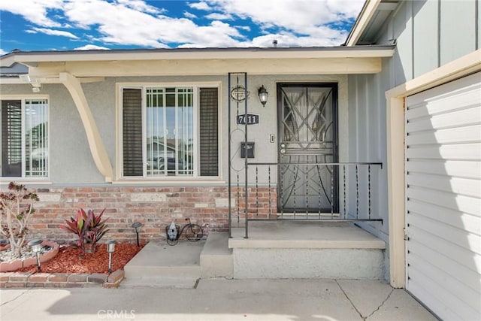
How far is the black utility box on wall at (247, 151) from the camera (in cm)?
464.5
